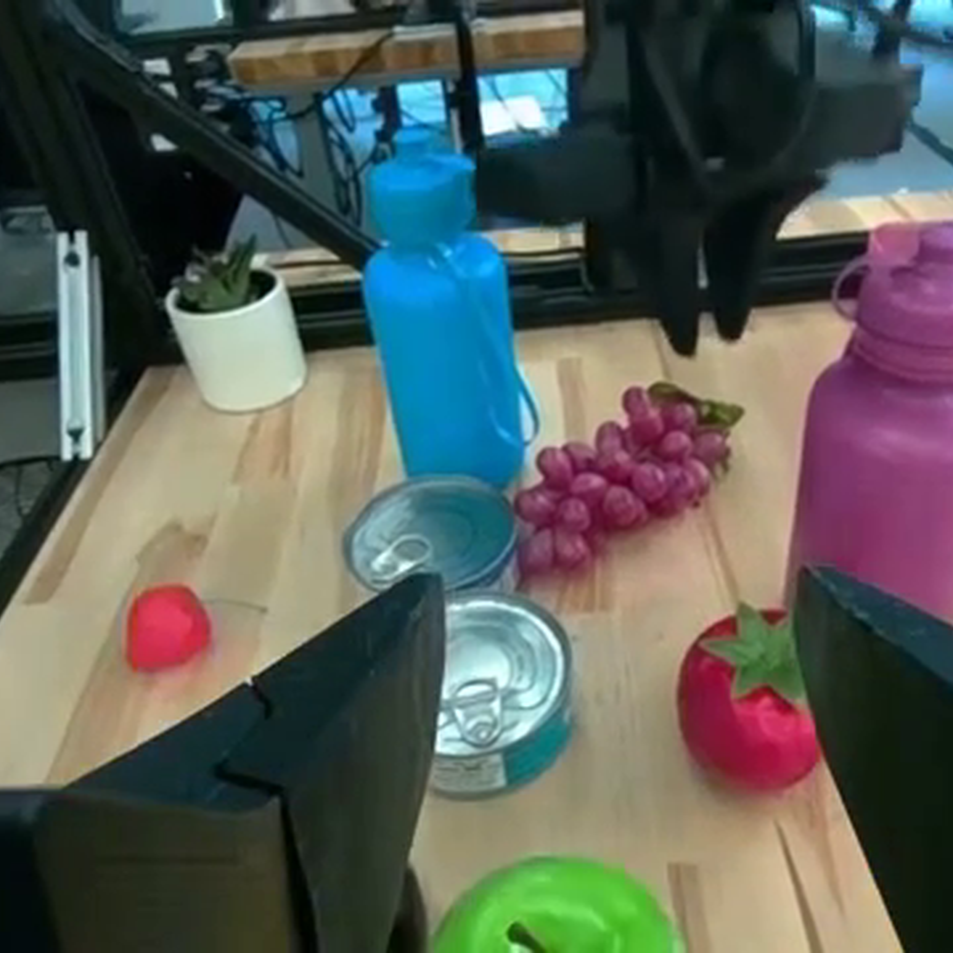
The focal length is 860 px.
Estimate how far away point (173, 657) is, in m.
0.401
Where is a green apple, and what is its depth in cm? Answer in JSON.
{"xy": [557, 904], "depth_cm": 24.1}
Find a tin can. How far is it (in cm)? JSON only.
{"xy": [504, 710], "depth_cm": 34.0}
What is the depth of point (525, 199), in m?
0.307
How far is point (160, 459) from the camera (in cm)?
54.4
